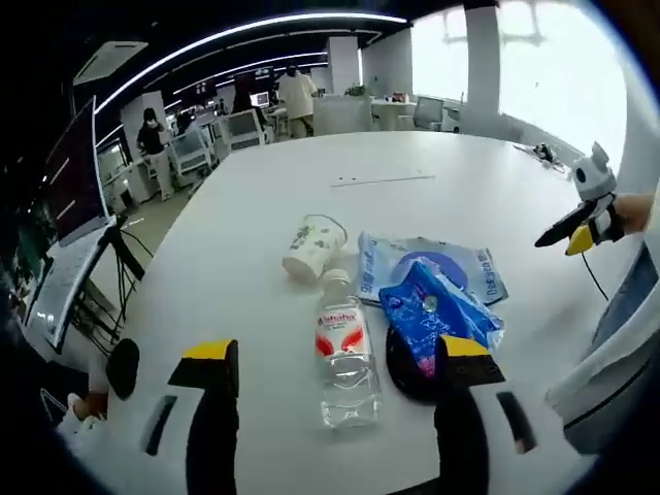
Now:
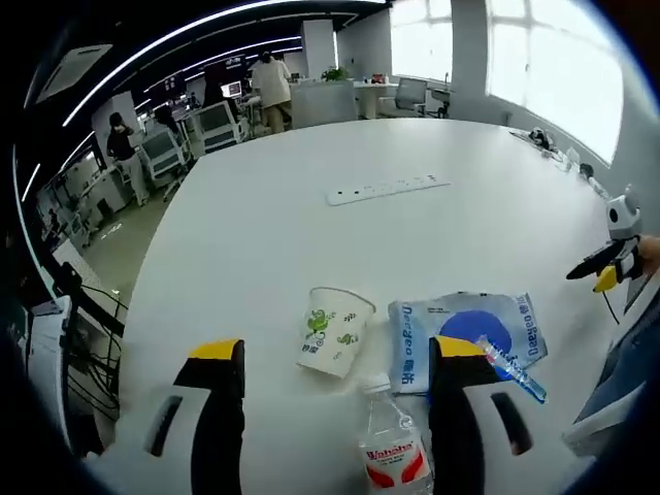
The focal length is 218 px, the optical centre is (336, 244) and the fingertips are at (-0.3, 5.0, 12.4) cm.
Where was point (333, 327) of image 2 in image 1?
[312, 234]
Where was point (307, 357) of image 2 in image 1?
[291, 252]
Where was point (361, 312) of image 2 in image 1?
[334, 231]
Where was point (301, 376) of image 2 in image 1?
[286, 283]
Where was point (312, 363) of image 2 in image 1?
[294, 255]
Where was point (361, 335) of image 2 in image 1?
[332, 247]
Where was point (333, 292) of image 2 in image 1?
[317, 216]
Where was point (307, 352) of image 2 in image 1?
[292, 249]
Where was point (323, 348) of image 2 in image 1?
[303, 246]
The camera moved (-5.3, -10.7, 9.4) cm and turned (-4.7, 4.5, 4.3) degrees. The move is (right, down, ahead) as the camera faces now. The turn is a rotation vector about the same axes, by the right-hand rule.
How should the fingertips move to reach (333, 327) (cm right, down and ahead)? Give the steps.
Match in image 1: (312, 234)
Lens distortion: small
Corrected for the turn = (312, 234) rotated by (4.7, -4.5, -4.3) degrees = (293, 218)
Parallax in y = 218 − 327 = -109 px
Pixels from centre = 218 − 244 = -26 px
Depth = (focal length × move down − pixels from centre × move ahead) ÷ parallax = (218 × (-10.7) − (-26) × 9.4) ÷ (-109) = (-2332.6 − (-244.4)) ÷ (-109) = -2088.2 ÷ (-109) = 19.2 cm
Right of the camera ≈ -0.3 cm
Down from the camera ≈ 7.6 cm
From the fingertips = (right, down, depth) − fingertips = (-0.3, 7.6, 19.2) − (-0.3, 5.0, 12.4) = (0.0, 2.6, 6.8) cm
Is that point where the fingertips would close? no
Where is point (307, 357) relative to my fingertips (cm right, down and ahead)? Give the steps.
Match in image 1: (291, 252)
Lens distortion: too large to triangulate
Depth ≈ 17.4 cm
Right of the camera ≈ -2.6 cm
Down from the camera ≈ 10.0 cm
From the fingertips = (right, down, depth) − fingertips = (-2.6, 10.0, 17.4) − (-0.3, 5.0, 12.4) = (-2.3, 5.0, 5.0) cm
Is that point where the fingertips would close? no
